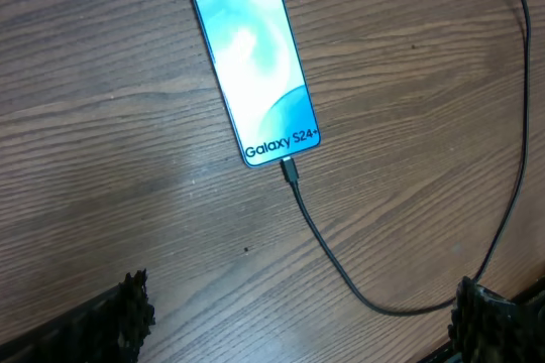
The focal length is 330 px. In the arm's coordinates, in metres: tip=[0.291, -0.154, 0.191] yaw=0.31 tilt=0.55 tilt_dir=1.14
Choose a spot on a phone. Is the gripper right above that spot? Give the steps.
Phone: pixel (245, 24)
Spot straight below the gripper: (211, 207)
Gap right in the picture ≈ 0.026 m
Gap up in the picture ≈ 0.154 m
Picture right, in the arm's axes = (cos(yaw), sin(yaw)) = (cos(0.31), sin(0.31)) = (0.952, 0.305)
Picture up, in the arm's axes = (-sin(yaw), cos(yaw)) = (-0.305, 0.952)
Move = gap right · picture right + gap up · picture up = 0.026 · (0.952, 0.305) + 0.154 · (-0.305, 0.952) = (-0.022, 0.155) m
New position = tip + move = (0.291, -0.154) + (-0.022, 0.155) = (0.269, 0.001) m
Length of the move = √((-0.022)² + 0.155²) = 0.157 m
Lined up (within 0.02 m)? 0.157 ≥ 0.02, so no
